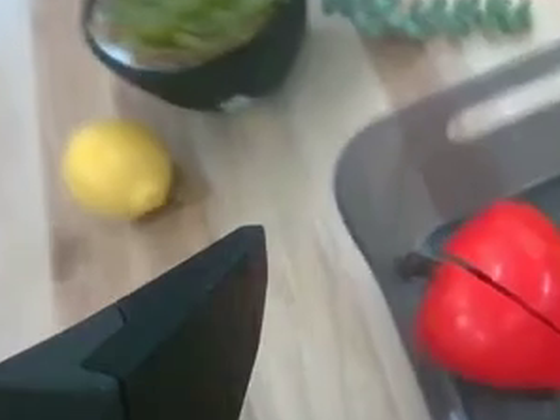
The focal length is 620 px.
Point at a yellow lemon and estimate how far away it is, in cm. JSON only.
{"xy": [117, 174], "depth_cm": 25.8}
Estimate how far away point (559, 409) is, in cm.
21.4
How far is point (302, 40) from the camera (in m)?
0.290
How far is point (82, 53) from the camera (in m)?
0.346
